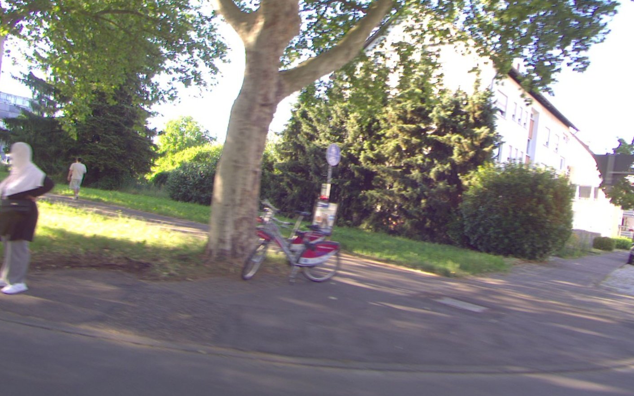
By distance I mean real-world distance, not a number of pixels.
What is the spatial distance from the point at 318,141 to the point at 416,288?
1833cm

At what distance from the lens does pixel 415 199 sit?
69.4ft

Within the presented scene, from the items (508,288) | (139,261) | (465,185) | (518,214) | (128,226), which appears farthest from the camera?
(465,185)

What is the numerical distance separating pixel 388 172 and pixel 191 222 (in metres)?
9.71

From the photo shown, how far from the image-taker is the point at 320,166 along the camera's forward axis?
25.7 meters

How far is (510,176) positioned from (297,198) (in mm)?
12478

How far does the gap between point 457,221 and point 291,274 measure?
533 inches

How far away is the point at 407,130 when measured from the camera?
70.6ft

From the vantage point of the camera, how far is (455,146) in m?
20.8

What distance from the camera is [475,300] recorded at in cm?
774

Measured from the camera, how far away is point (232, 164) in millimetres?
7458

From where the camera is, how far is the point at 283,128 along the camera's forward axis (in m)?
27.8

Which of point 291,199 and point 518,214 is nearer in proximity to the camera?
point 518,214

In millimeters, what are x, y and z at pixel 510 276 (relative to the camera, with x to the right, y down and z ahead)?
(5269, 2070, 11621)

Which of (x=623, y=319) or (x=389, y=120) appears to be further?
(x=389, y=120)

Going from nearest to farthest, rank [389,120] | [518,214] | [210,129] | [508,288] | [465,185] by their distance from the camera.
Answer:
[508,288] → [518,214] → [465,185] → [389,120] → [210,129]

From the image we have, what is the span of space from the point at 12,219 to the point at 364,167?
62.8ft

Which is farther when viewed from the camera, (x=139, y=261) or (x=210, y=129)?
(x=210, y=129)

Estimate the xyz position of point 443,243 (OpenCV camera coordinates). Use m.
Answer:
(5.85, 2.01, 19.90)

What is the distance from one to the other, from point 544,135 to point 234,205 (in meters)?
32.7

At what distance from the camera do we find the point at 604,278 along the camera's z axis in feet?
48.1

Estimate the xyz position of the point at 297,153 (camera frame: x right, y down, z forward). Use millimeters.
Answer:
(-1193, -2689, 27912)

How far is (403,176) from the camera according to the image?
845 inches
